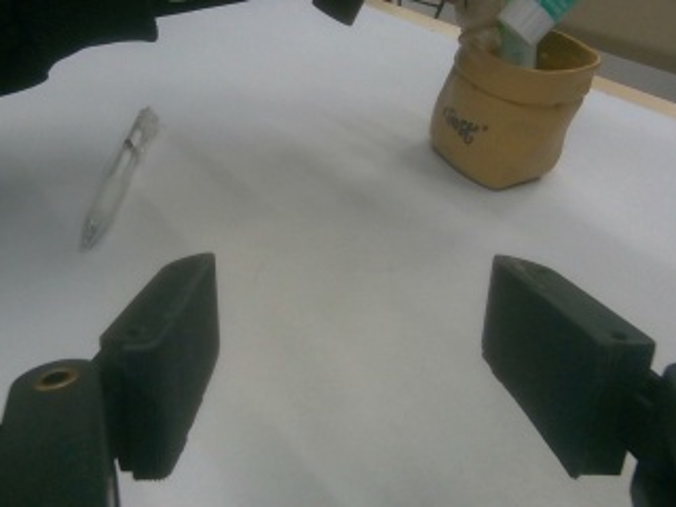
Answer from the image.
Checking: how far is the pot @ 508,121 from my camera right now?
26.5 centimeters

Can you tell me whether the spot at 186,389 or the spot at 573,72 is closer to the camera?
the spot at 186,389

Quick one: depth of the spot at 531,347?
8.6 centimeters

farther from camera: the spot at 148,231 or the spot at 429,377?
the spot at 148,231

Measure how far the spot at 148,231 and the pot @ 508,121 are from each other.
20.9 centimeters

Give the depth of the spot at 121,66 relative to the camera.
39.0 centimeters

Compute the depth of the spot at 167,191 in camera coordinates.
27.0 centimeters

